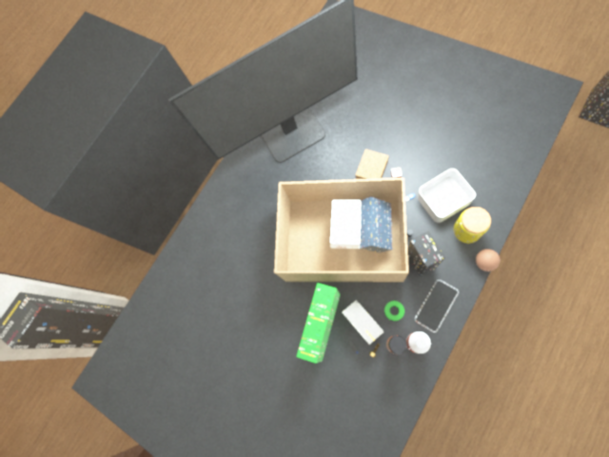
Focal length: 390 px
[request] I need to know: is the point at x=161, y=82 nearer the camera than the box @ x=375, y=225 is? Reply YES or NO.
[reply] NO
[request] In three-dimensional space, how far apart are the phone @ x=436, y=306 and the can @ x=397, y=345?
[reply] They're about 0.7 feet apart.
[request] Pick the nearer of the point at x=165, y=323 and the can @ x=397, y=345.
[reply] The can @ x=397, y=345 is closer.
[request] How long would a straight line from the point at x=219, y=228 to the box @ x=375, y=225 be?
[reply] Looks like 1.9 feet.
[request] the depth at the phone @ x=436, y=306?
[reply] Roughly 4.1 feet.
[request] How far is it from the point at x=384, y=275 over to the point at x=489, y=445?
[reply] 3.8 feet or so.
